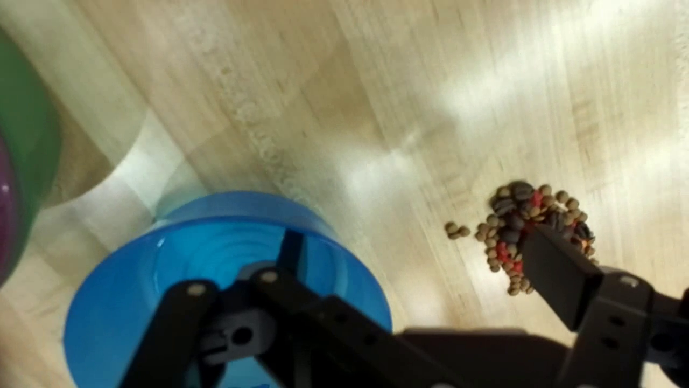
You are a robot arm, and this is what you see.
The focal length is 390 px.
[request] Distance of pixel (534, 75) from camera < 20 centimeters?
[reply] yes
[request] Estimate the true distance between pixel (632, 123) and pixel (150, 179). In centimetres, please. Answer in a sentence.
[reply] The distance from pixel (632, 123) to pixel (150, 179) is 22 centimeters.
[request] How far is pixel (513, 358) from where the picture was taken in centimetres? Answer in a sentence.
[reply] Looking through the camera, pixel (513, 358) is about 9 centimeters away.
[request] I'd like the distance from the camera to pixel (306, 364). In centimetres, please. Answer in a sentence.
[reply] The distance between the camera and pixel (306, 364) comes out to 10 centimeters.
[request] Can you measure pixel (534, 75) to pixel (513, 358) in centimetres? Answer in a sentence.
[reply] The Euclidean distance from pixel (534, 75) to pixel (513, 358) measures 13 centimeters.
